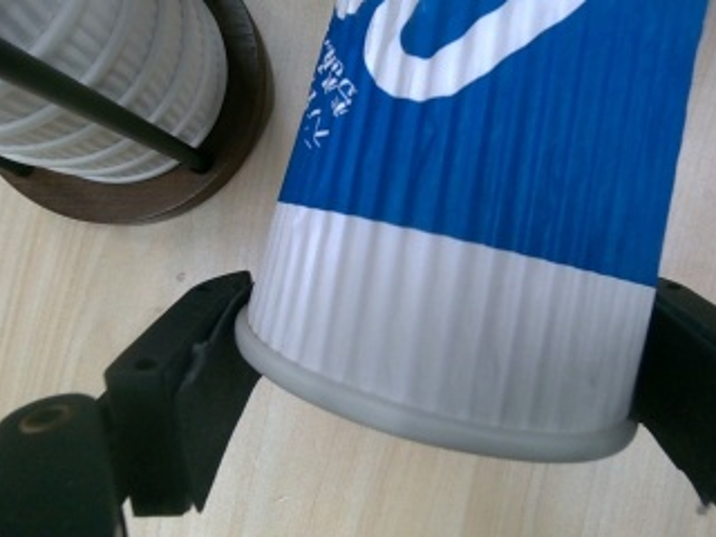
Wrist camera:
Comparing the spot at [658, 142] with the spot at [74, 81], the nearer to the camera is the spot at [658, 142].
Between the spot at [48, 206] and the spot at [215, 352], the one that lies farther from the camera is the spot at [48, 206].
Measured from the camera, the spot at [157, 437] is 0.063 m away.
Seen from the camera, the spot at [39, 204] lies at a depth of 0.183 m.
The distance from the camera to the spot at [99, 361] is 0.191 m.
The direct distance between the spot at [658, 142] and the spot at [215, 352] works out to 0.067 m.
